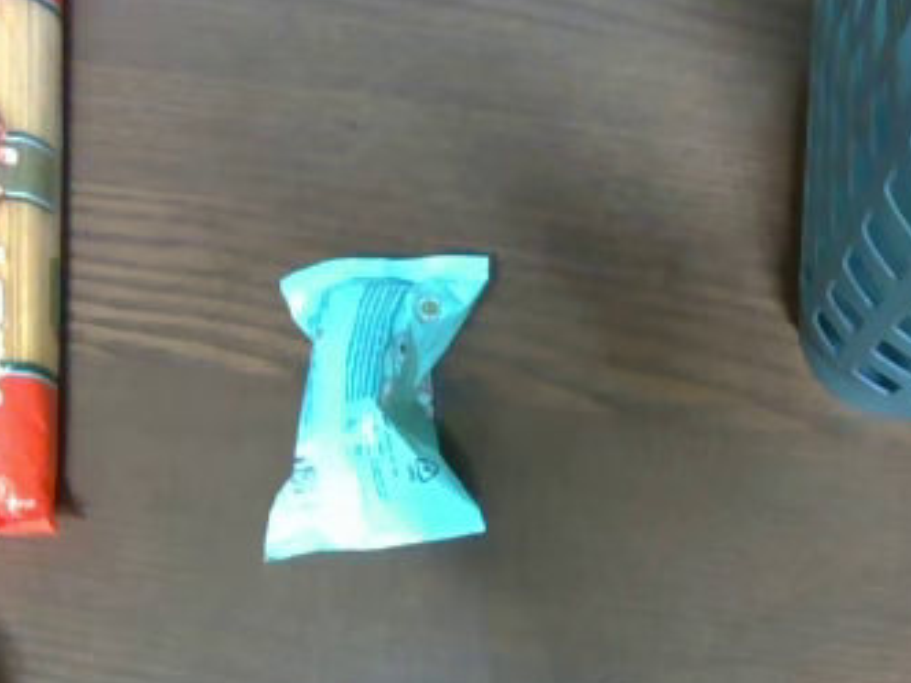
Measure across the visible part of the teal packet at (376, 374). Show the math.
Actual span ≈ 11.4 cm
Endpoints: (375, 548), (378, 260)
Span in the image = √((378 − 375)² + (548 − 260)²) = 288 px
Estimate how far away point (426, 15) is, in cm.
42.5
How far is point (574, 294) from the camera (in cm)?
38.9
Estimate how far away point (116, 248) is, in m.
0.383
